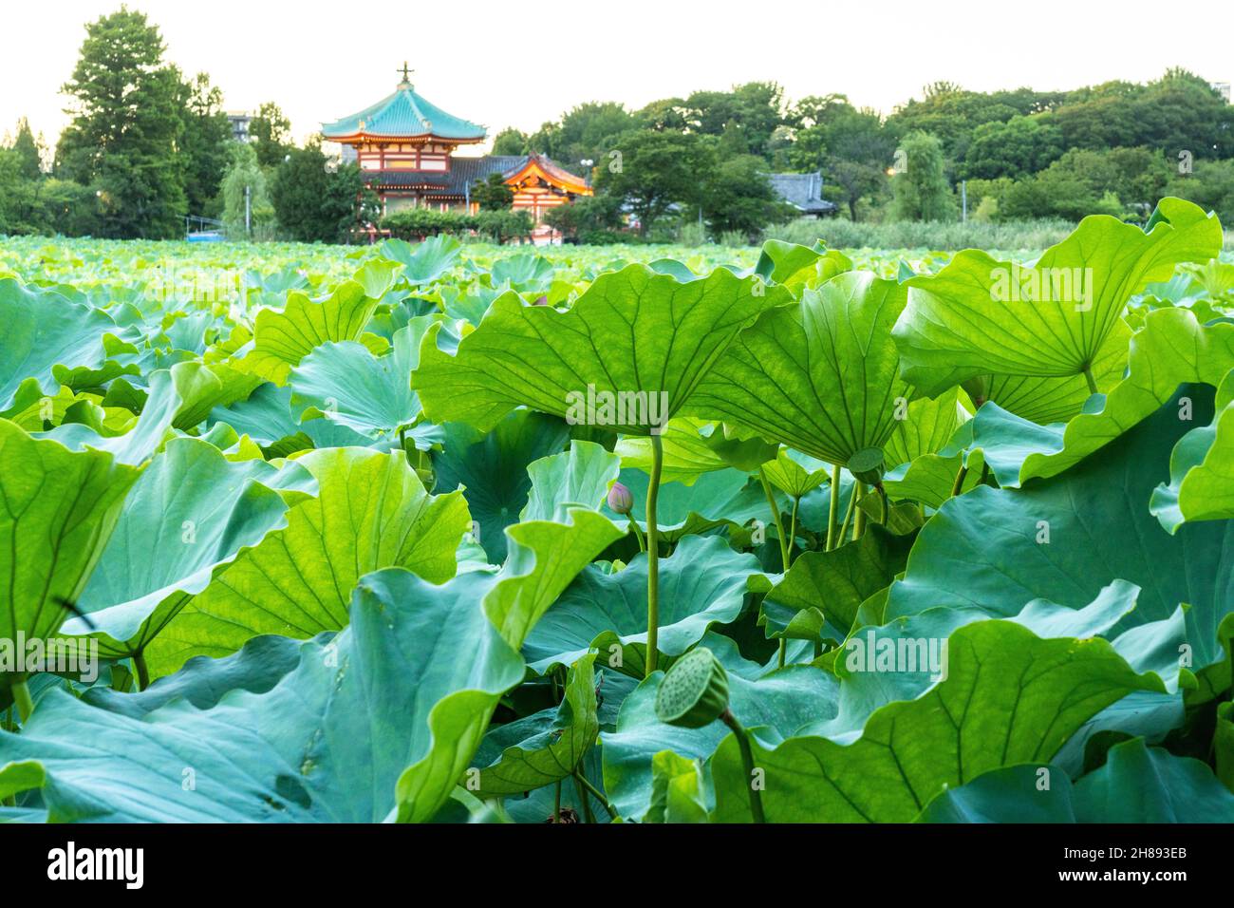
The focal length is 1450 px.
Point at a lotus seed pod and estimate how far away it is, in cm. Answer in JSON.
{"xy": [692, 690], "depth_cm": 164.9}
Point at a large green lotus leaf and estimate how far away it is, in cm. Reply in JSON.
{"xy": [937, 729], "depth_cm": 166.0}
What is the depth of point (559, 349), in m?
1.746
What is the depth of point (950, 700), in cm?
165.8
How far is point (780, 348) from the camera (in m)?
1.747
